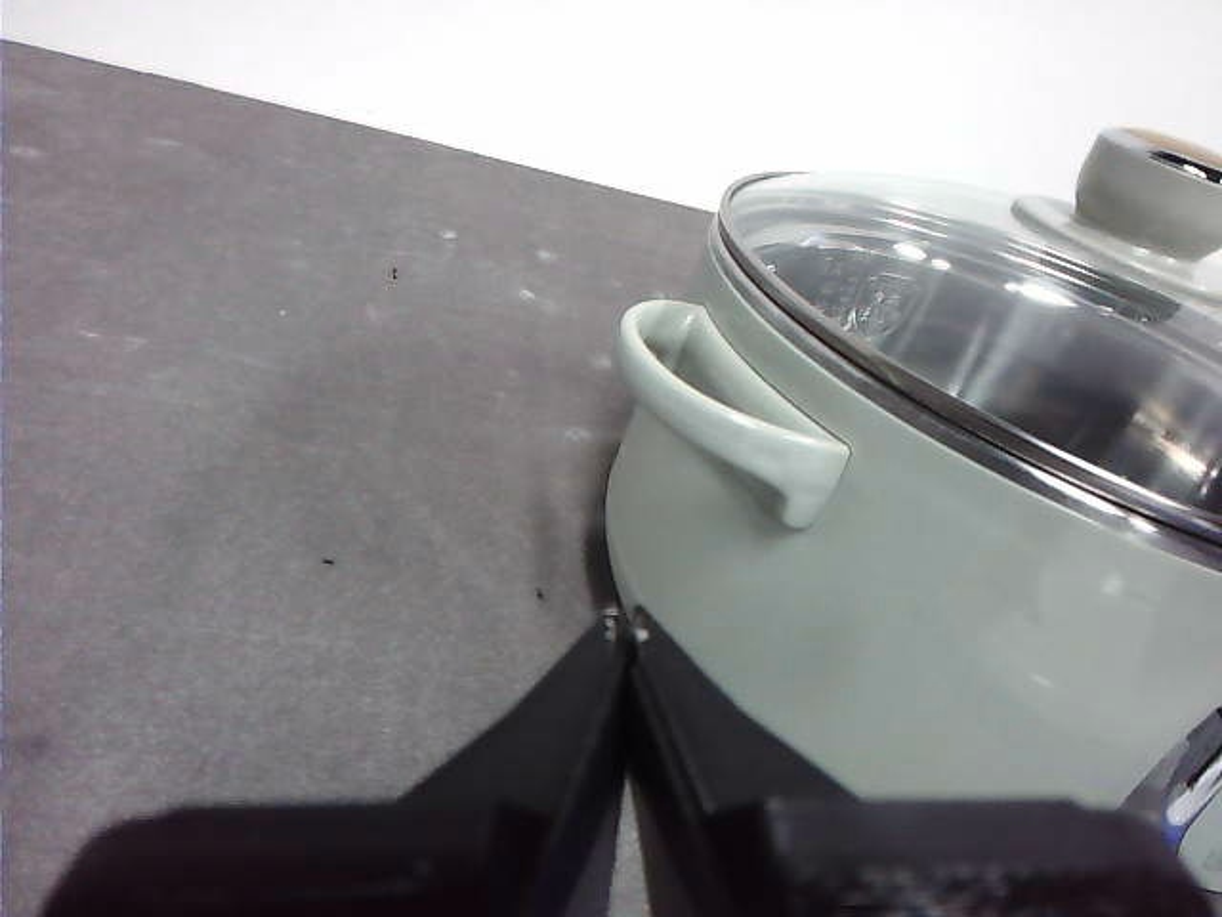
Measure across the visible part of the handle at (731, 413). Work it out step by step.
Physical size ≈ 6.9 cm
Endpoints: (625, 313), (824, 501)
Size in the image = sqrt((824 - 625)^2 + (501 - 313)^2) = 274 px
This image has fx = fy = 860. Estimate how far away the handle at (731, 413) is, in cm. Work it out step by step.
Distance from the camera = focal length * physical size / size in the image = 860 * 6.9 / 274 = 21.7 cm
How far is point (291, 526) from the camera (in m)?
0.303
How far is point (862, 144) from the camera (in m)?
0.791
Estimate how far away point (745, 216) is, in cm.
28.1
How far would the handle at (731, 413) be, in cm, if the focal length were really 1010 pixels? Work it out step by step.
Distance from the camera = focal length * physical size / size in the image = 1010 * 6.9 / 274 = 25.4 cm
